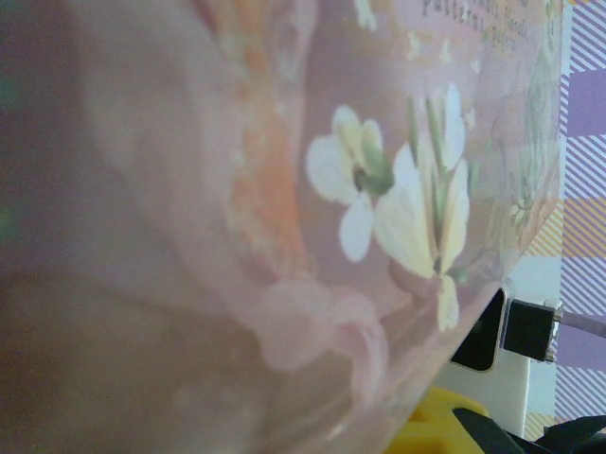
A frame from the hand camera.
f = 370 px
Relative to the camera, the spot at pixel (95, 343) sits at a depth of 3.0 cm.
The spot at pixel (574, 357) appears at a camera distance of 54.5 cm.
The camera is separated from the spot at pixel (113, 303) by 3.1 cm.
Of the spot at pixel (591, 269) and the spot at pixel (529, 338), the camera is farther from the spot at pixel (591, 269).
The spot at pixel (590, 237) has a depth from the camera of 53.2 cm.
